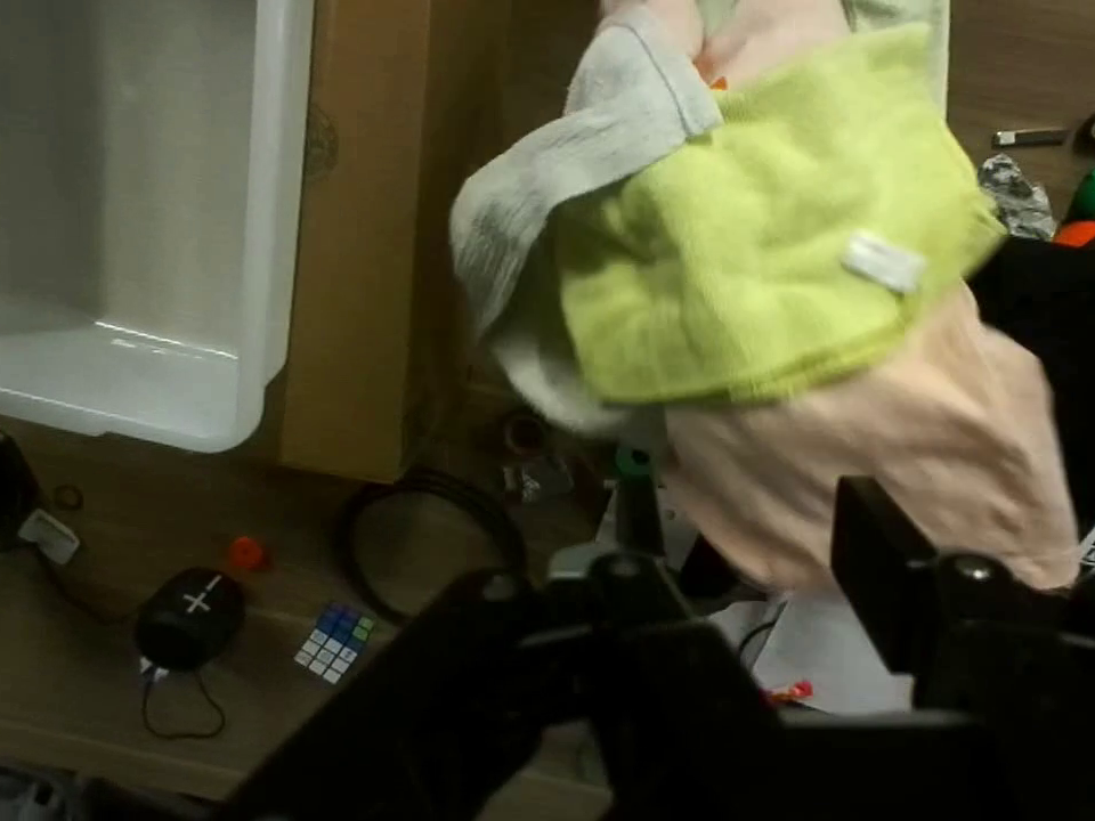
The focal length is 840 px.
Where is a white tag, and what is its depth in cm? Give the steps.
Pixel: (43, 531)
Edge pixels: (26, 520), (73, 553)
Apparent size = √((73 - 26)² + (553 - 520)²) = 57 px
True size ≈ 6.4 cm
Depth = focal length × true size / apparent size = 840 × 6.4 / 57 = 94.3 cm
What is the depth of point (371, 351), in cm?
56.3
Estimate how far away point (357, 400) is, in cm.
57.6
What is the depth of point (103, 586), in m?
1.007
